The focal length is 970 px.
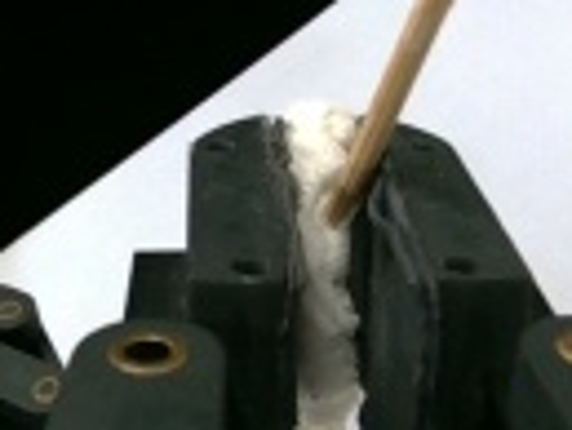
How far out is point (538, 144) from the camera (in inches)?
12.32

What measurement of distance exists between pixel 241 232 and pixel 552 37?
0.297 metres

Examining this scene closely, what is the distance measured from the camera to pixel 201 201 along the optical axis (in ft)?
0.296

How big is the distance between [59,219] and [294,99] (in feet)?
0.422

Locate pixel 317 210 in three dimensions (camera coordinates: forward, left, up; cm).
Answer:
(10.1, -0.3, 0.1)

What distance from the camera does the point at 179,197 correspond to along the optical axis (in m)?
0.415

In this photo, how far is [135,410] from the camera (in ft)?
0.215

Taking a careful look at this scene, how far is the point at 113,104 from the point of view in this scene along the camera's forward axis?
3.754 feet

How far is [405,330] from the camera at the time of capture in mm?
84

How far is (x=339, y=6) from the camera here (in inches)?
18.70

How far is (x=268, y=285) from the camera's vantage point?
3.07 inches

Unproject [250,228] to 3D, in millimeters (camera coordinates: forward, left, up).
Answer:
(86, 3, -1)

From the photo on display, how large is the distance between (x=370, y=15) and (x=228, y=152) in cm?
35.9

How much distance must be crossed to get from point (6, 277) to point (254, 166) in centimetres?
36.7

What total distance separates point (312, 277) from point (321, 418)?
13 mm

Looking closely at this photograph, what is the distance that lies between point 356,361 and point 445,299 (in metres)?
0.017

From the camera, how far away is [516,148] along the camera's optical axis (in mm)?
317

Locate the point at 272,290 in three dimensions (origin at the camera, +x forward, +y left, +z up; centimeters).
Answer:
(7.8, 0.1, -0.6)
